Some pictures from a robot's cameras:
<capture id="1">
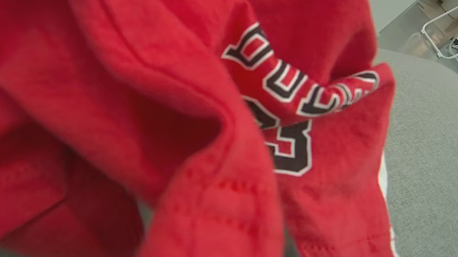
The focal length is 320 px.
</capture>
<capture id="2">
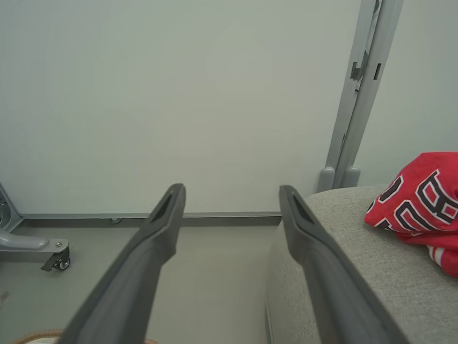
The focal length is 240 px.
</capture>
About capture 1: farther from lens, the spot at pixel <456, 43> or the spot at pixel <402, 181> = the spot at pixel <456, 43>
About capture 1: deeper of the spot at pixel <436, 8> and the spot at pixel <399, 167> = the spot at pixel <436, 8>
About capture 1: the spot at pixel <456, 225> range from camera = 1.0 ft
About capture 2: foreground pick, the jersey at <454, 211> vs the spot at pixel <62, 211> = the jersey at <454, 211>
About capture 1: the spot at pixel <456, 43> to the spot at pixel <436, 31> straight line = 0.7 ft
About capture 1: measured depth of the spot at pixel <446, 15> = 9.9 ft
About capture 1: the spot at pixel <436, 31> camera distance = 10.2 ft
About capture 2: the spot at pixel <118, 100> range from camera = 1.8 ft
